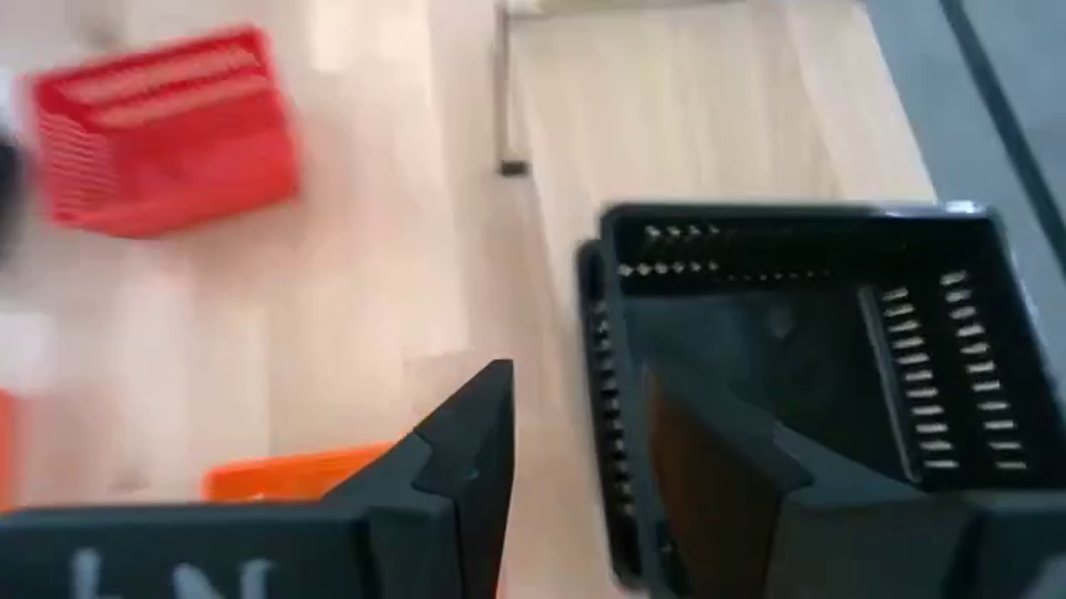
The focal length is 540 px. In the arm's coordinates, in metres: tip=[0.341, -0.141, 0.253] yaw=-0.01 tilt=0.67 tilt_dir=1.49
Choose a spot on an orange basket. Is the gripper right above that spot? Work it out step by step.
Orange basket: pixel (293, 476)
Spot straight below the gripper: (526, 450)
Error right in the image ≈ -0.144 m
Error up in the image ≈ -0.017 m
Image right, in the arm's axes = (cos(yaw), sin(yaw)) = (cos(-0.01), sin(-0.01)) = (1.000, -0.010)
Image up, in the arm's axes = (-sin(yaw), cos(yaw)) = (0.010, 1.000)
Move = error right · image right + error up · image up = -0.144 · (1.000, -0.010) + (-0.017) · (0.010, 1.000) = (-0.144, -0.016) m
Target = tip + move = (0.341, -0.141) + (-0.144, -0.016) = (0.197, -0.157) m
Length of the move = √((-0.144)² + (-0.016)²) = 0.145 m
Lined up (within 0.02 m)? 0.145 ≥ 0.02, so no
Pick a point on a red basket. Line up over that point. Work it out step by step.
Red basket: pixel (169, 150)
Spot straight below the gripper: (526, 450)
Error right in the image ≈ -0.274 m
Error up in the image ≈ 0.216 m
Image right, in the arm's axes = (cos(yaw), sin(yaw)) = (cos(-0.01), sin(-0.01)) = (1.000, -0.010)
Image up, in the arm's axes = (-sin(yaw), cos(yaw)) = (0.010, 1.000)
Move = error right · image right + error up · image up = -0.274 · (1.000, -0.010) + 0.216 · (0.010, 1.000) = (-0.272, 0.219) m
Target = tip + move = (0.341, -0.141) + (-0.272, 0.219) = (0.069, 0.078) m
Length of the move = √((-0.272)² + 0.219²) = 0.349 m
Lined up before moving (within 0.02 m)? 0.349 ≥ 0.02, so no
